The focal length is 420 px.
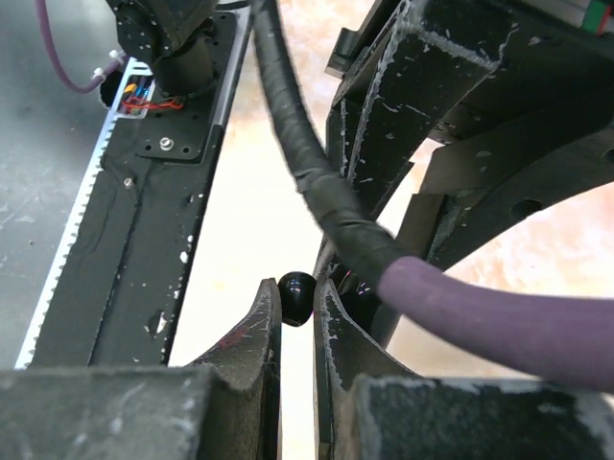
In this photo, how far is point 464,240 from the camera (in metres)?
0.134

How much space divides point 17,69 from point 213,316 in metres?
0.389

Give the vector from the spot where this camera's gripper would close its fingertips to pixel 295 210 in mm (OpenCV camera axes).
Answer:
(-9, -40, 243)

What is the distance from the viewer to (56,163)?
17.00 inches

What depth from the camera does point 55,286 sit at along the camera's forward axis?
381 millimetres

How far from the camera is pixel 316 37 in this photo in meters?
0.469

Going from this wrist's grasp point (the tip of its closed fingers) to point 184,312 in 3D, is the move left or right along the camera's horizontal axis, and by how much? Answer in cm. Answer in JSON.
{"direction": "left", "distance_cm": 10.6}

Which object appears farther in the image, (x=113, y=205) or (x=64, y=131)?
(x=64, y=131)

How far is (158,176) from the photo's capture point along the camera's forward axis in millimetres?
418

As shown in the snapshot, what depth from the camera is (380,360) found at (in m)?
0.079

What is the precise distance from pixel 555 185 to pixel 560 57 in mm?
36

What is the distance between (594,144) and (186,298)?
1.106ft

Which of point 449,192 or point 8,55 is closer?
point 449,192

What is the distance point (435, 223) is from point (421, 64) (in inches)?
2.78

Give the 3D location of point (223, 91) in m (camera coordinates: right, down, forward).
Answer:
(-0.091, -0.150, 0.450)

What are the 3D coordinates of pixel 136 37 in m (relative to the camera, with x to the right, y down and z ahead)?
(-0.143, -0.161, 0.348)

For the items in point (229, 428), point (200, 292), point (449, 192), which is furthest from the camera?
point (200, 292)

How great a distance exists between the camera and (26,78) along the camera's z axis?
480mm

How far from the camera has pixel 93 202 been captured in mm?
408

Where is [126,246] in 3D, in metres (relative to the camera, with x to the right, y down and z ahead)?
(-0.169, 0.016, 0.390)

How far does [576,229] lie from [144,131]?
1.390 feet

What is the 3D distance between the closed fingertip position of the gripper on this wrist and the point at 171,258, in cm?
26.5

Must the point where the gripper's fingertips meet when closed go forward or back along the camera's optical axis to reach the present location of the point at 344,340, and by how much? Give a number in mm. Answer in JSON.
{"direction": "back", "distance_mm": 59}

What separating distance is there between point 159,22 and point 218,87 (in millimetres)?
120

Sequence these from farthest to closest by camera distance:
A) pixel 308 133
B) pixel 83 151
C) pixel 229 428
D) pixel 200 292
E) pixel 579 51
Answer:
pixel 83 151
pixel 200 292
pixel 308 133
pixel 579 51
pixel 229 428

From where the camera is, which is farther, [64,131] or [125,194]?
[64,131]

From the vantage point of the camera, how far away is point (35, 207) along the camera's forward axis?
16.30 inches
